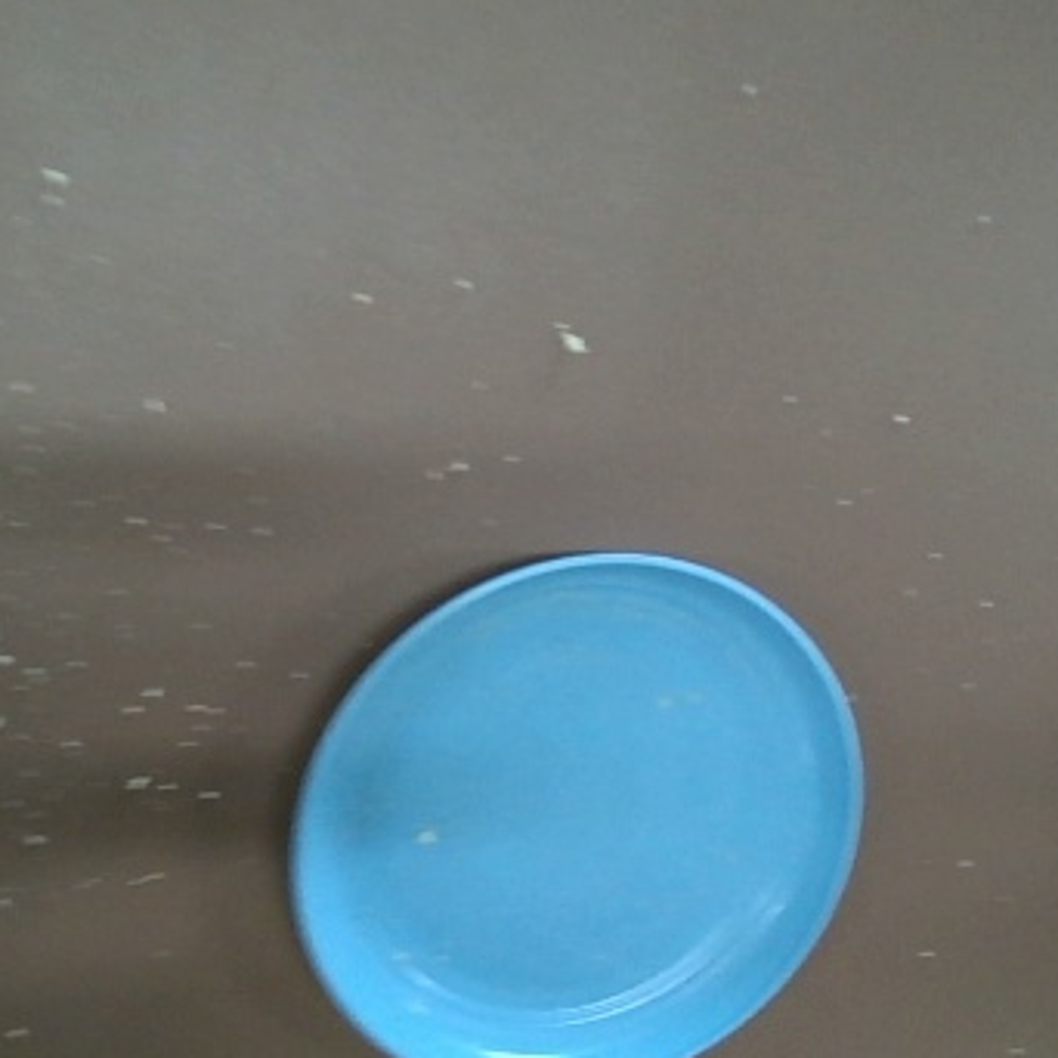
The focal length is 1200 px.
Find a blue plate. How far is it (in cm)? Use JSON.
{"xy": [580, 802], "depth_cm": 41.8}
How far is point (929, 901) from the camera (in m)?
0.48
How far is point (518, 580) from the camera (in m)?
0.37
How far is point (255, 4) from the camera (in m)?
0.33
